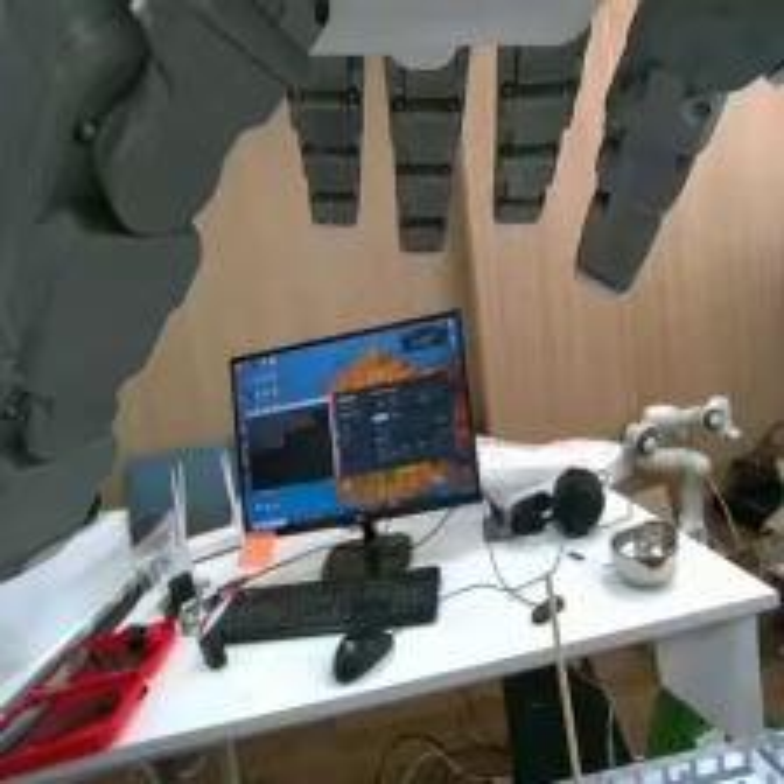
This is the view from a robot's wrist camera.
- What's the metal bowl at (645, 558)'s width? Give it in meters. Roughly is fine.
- The metal bowl at (645, 558): about 0.10 m.
